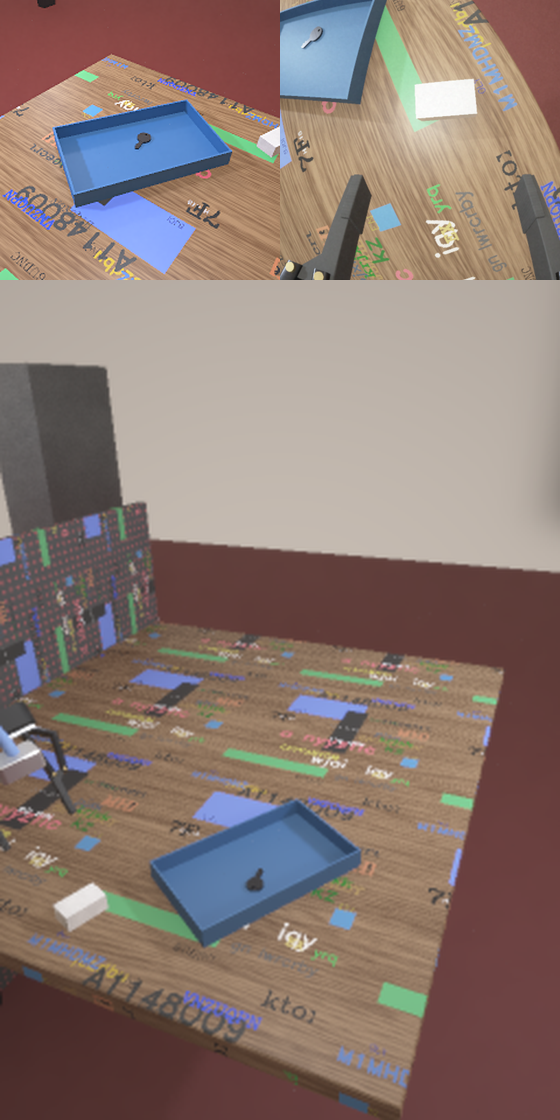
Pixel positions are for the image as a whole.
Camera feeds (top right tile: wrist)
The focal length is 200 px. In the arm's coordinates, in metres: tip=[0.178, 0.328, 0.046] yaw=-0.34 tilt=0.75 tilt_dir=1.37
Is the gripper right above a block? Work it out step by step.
Block: at (445, 100)
Spot straight below the gripper: (455, 168)
Gap right in the image ~ -0.007 m
Gap up in the image ~ 0.064 m
Image right, in the arm's axes = (cos(yaw), sin(yaw)) = (cos(-0.34), sin(-0.34)) = (0.943, -0.333)
Image up, in the arm's axes = (-sin(yaw), cos(yaw)) = (0.333, 0.943)
Move = gap right * image right + gap up * image up = -0.007 * (0.943, -0.333) + 0.064 * (0.333, 0.943) = (0.015, 0.063) m
New position = tip + move = (0.178, 0.328) + (0.015, 0.063) = (0.193, 0.391) m
Distance to move = sqrt(0.015**2 + 0.063**2) = 0.065 m
Lined up (within 0.02 m)? 0.065 >= 0.02, so no
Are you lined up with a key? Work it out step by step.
Key: at (313, 36)
Spot straight below the gripper: (455, 168)
Gap right in the image ~ -0.202 m
Gap up in the image ~ 0.177 m
Image right, in the arm's axes = (cos(yaw), sin(yaw)) = (cos(-0.34), sin(-0.34)) = (0.943, -0.333)
Image up, in the arm's axes = (-sin(yaw), cos(yaw)) = (0.333, 0.943)
Move = gap right * image right + gap up * image up = -0.202 * (0.943, -0.333) + 0.177 * (0.333, 0.943) = (-0.132, 0.234) m
New position = tip + move = (0.178, 0.328) + (-0.132, 0.234) = (0.046, 0.562) m
Distance to move = sqrt((-0.132)**2 + 0.234**2) = 0.269 m
Lined up (within 0.02 m)? 0.269 >= 0.02, so no
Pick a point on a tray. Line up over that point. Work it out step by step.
Tray: at (321, 55)
Spot straight below the gripper: (455, 168)
Gap right in the image ~ -0.180 m
Gap up in the image ~ 0.141 m
Image right, in the arm's axes = (cos(yaw), sin(yaw)) = (cos(-0.34), sin(-0.34)) = (0.943, -0.333)
Image up, in the arm's axes = (-sin(yaw), cos(yaw)) = (0.333, 0.943)
Move = gap right * image right + gap up * image up = -0.180 * (0.943, -0.333) + 0.141 * (0.333, 0.943) = (-0.123, 0.193) m
New position = tip + move = (0.178, 0.328) + (-0.123, 0.193) = (0.055, 0.521) m
Distance to move = sqrt((-0.123)**2 + 0.193**2) = 0.229 m
Lined up before moving (within 0.02 m)? 0.229 >= 0.02, so no
